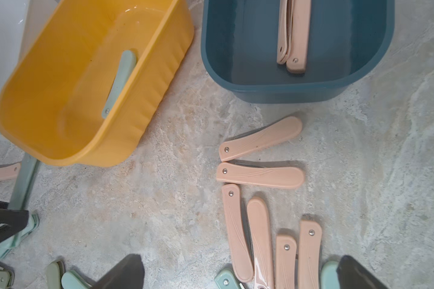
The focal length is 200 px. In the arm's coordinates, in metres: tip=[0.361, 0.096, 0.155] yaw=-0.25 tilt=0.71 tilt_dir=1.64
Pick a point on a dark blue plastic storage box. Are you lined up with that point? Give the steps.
Dark blue plastic storage box: at (377, 34)
Going straight down, the gripper lands at: (273, 221)
Error right in the picture ~ 0.101 m
Error up in the picture ~ 0.154 m
Picture right, in the arm's axes = (cos(yaw), sin(yaw)) = (cos(-0.25), sin(-0.25)) = (0.969, -0.247)
Picture up, in the arm's axes = (-sin(yaw), cos(yaw)) = (0.247, 0.969)
Move = error right * picture right + error up * picture up = 0.101 * (0.969, -0.247) + 0.154 * (0.247, 0.969) = (0.136, 0.124) m
New position = tip + move = (0.361, 0.096) + (0.136, 0.124) = (0.497, 0.220) m
Distance to move = sqrt(0.136**2 + 0.124**2) = 0.184 m
Lined up (within 0.02 m)? 0.184 >= 0.02, so no
